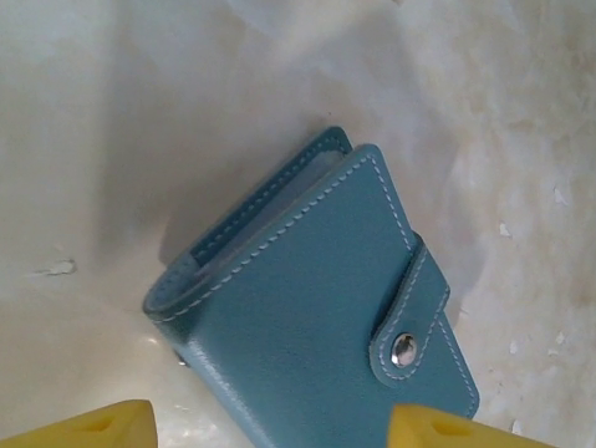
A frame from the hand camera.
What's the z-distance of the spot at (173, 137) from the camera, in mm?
117 mm.

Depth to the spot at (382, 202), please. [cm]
13.6 cm.

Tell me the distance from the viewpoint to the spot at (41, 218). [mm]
99 mm.

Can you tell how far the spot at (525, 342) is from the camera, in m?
0.231 m.

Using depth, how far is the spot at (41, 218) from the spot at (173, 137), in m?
0.036 m.

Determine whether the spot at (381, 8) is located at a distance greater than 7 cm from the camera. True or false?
True.

